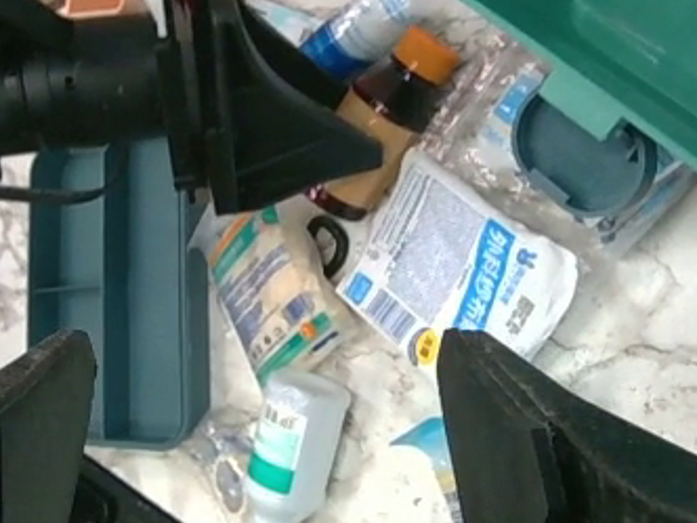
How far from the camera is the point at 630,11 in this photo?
36.0 cm

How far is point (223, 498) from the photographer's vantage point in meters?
0.496

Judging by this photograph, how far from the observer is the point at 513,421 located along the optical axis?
0.336ft

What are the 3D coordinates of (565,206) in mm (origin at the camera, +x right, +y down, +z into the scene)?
(68, -17, 262)

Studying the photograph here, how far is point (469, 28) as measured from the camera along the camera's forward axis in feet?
1.365

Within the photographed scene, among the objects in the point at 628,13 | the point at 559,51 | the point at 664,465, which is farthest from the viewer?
the point at 628,13

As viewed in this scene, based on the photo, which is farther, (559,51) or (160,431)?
(160,431)

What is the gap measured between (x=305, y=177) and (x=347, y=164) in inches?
0.83

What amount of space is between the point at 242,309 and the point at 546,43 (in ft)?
0.860

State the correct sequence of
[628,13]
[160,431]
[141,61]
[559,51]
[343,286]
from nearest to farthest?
1. [559,51]
2. [141,61]
3. [628,13]
4. [343,286]
5. [160,431]

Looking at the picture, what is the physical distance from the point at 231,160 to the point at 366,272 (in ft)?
0.350

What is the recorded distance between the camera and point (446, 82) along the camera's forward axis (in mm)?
419

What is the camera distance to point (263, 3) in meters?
0.512

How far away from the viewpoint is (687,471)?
8.4cm

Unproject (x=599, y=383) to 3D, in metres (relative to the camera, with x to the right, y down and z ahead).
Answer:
(0.108, 0.052, 0.363)

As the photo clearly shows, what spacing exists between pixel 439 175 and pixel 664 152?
15.2 centimetres

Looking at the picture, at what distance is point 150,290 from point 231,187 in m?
0.219

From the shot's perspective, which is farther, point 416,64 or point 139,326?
point 139,326

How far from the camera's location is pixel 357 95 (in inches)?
16.49

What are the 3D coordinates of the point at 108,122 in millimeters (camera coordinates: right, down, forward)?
(-102, -59, 345)

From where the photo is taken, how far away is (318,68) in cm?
41.5

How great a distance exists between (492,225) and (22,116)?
0.208m

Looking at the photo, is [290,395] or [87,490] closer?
[290,395]
